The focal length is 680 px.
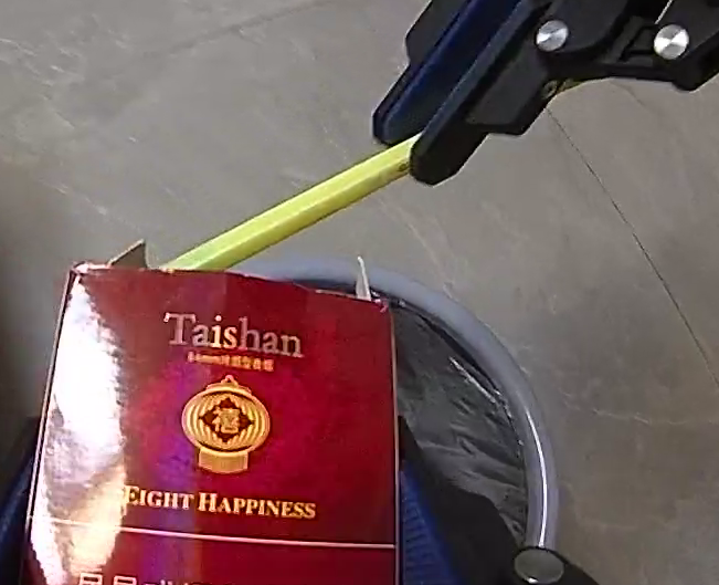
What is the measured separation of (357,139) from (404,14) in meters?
0.19

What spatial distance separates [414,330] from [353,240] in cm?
26.2

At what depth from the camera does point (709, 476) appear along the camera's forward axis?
0.56m

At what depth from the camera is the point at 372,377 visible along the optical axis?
103 millimetres

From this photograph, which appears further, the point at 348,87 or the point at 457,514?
the point at 348,87

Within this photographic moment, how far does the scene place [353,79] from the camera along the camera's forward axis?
2.246 feet

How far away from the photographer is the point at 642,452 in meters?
0.56

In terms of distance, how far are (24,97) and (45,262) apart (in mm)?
206

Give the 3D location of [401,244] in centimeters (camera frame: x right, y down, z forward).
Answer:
(3.8, -4.2, 61.0)

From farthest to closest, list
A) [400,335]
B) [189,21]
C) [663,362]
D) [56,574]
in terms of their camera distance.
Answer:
[189,21], [663,362], [400,335], [56,574]

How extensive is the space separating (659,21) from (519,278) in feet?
1.65

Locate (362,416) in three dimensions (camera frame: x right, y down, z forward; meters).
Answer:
(0.001, 0.018, 0.100)

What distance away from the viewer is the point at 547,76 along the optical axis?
0.14 metres

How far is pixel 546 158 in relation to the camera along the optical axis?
0.67 m

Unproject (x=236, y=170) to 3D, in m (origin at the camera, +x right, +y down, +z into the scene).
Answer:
(-0.112, -0.113, 0.621)

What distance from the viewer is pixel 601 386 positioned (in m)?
0.58

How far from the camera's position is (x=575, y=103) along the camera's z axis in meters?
0.71

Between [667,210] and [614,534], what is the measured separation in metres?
0.34

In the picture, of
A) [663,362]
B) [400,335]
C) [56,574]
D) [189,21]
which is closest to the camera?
[56,574]

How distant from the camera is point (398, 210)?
624mm

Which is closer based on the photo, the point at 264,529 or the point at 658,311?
the point at 264,529

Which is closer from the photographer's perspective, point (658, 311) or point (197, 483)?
point (197, 483)

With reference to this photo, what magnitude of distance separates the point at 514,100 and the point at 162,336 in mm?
91
